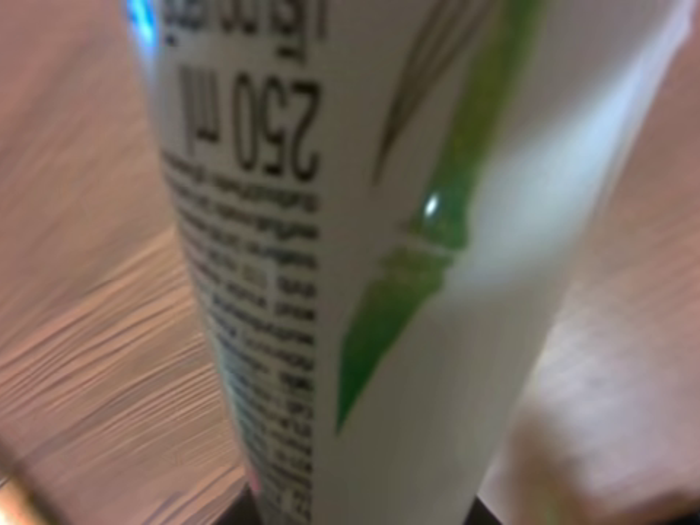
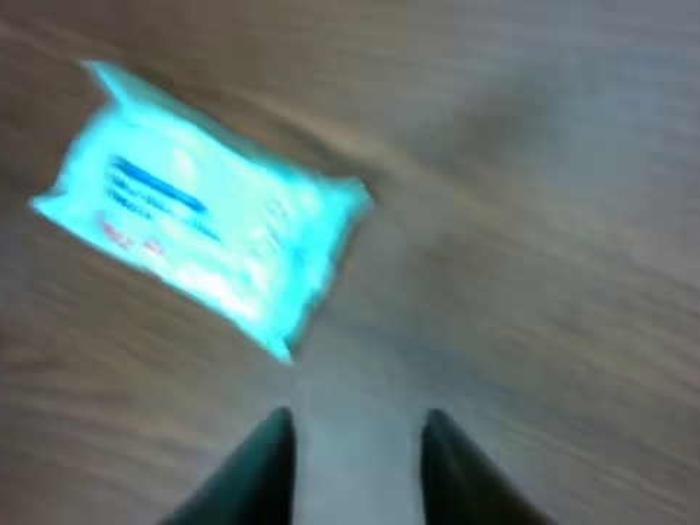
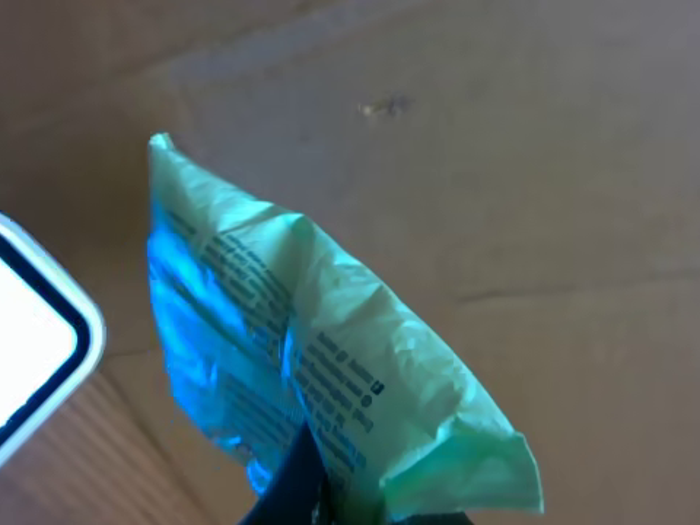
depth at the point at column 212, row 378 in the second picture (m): 0.230
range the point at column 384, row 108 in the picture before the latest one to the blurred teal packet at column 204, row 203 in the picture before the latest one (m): 0.081
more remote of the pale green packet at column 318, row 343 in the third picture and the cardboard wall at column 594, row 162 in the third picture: cardboard wall
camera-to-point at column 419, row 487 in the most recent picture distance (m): 0.063
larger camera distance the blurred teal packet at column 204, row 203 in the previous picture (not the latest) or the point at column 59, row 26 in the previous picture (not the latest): point at column 59, row 26 in the previous picture (not the latest)
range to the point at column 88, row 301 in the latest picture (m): 0.204
